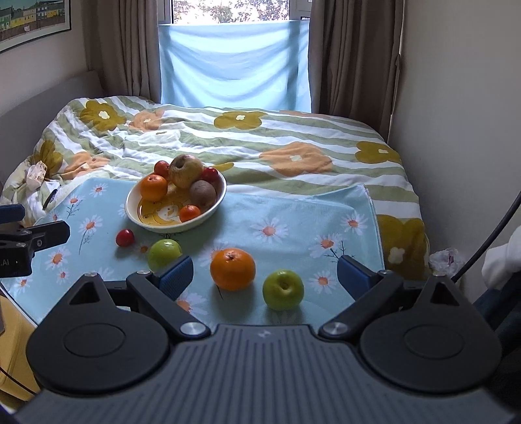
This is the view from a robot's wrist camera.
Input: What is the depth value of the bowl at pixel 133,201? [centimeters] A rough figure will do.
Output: 42
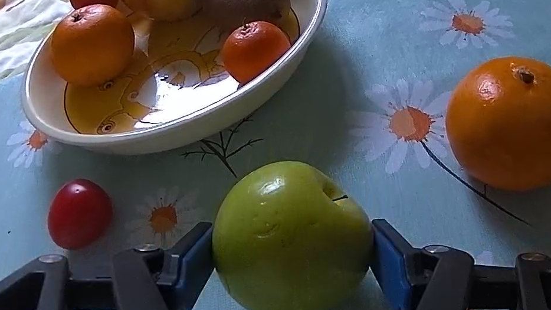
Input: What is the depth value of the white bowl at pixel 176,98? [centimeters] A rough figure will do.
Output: 24
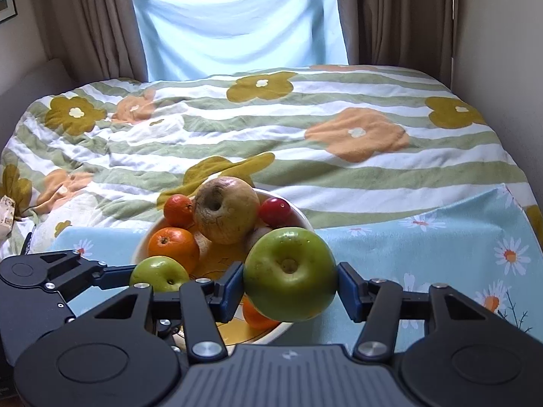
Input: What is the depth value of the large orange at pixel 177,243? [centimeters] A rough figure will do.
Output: 26
